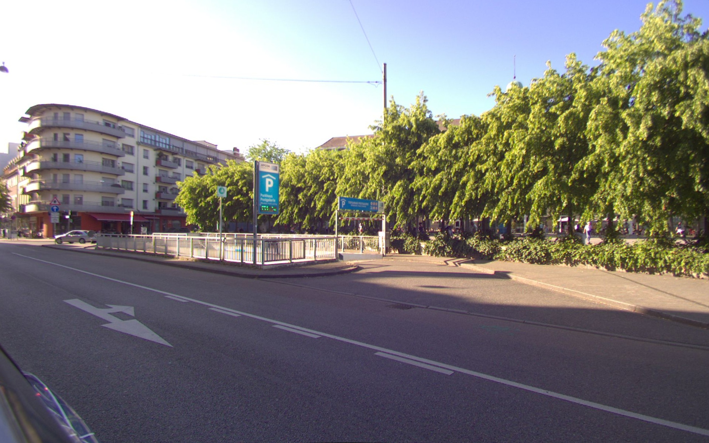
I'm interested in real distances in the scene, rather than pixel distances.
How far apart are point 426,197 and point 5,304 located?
15.8 metres

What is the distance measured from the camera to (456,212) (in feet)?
56.5

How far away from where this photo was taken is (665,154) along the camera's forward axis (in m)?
10.3

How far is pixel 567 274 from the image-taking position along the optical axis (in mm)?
11390

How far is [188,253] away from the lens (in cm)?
1705

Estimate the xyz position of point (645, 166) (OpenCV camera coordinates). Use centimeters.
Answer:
(845, -149, 1050)

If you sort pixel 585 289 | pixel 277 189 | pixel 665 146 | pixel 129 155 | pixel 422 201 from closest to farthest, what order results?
pixel 585 289 → pixel 665 146 → pixel 277 189 → pixel 422 201 → pixel 129 155

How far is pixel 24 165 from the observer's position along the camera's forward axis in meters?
63.2

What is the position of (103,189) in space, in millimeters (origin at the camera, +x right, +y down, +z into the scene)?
(-35615, -4259, 53471)

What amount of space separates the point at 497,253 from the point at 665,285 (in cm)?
684

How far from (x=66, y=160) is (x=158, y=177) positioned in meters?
13.1

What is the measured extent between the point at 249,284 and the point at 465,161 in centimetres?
1060

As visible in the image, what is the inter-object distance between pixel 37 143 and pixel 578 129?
63.9 m

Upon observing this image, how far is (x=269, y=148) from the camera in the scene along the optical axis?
55608 mm

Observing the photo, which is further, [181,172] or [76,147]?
[181,172]

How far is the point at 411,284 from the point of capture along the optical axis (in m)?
10.6

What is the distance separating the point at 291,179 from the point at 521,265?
66.7ft

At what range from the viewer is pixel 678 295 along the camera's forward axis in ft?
26.8

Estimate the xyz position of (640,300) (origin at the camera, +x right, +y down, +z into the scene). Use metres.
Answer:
(5.93, 1.58, 7.49)

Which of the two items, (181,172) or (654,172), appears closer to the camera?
(654,172)

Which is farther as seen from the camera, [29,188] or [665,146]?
[29,188]

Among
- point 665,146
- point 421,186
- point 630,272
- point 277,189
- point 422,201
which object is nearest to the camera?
point 665,146

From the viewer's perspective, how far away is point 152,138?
63.6 m
